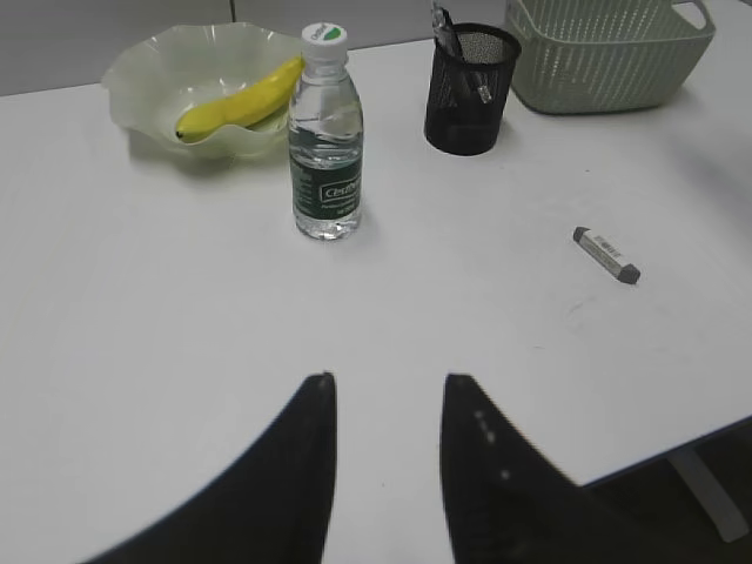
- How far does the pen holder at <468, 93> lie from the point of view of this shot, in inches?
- 21.3in
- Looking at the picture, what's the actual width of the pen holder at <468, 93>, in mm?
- 73mm
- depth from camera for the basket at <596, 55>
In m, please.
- 0.583m
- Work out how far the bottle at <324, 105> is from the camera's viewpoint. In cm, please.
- 41.0cm
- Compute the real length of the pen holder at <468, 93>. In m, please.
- 0.126m
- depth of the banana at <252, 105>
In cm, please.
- 57.3cm
